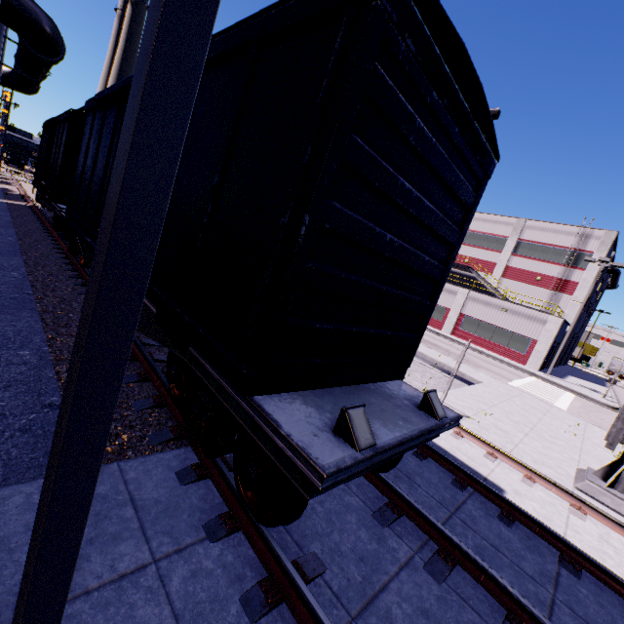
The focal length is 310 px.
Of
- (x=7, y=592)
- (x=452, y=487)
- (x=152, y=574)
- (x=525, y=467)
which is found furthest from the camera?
(x=525, y=467)

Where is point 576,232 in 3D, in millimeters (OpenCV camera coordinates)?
(27839, -8357, 32812)

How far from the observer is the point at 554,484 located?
6211 millimetres

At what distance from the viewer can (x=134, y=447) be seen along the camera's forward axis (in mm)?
3797

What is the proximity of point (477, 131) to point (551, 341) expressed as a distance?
29.9 m

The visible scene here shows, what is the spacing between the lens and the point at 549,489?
630 centimetres

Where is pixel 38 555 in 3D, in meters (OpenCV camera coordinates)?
(-1.27, 1.13, 1.45)

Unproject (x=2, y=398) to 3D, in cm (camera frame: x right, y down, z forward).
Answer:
(-391, 109, 394)

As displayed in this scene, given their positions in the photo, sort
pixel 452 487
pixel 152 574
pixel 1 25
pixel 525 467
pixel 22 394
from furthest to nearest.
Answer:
pixel 1 25 > pixel 525 467 > pixel 452 487 > pixel 22 394 > pixel 152 574

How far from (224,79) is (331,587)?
5448 mm

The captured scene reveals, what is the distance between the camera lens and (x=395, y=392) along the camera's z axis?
418 centimetres

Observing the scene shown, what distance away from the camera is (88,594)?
2260 mm

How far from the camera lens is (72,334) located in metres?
5.95

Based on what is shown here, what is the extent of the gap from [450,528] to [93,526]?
420 centimetres

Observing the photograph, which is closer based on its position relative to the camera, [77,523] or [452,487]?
[77,523]

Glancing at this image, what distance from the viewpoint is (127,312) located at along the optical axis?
52.5 inches

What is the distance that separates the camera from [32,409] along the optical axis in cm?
394

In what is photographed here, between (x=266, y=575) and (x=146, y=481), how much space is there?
1.56m

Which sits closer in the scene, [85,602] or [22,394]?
[85,602]

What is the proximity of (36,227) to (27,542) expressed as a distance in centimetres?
1613

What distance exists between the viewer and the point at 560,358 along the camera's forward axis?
3869cm

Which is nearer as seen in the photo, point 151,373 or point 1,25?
point 151,373

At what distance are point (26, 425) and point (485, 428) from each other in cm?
957
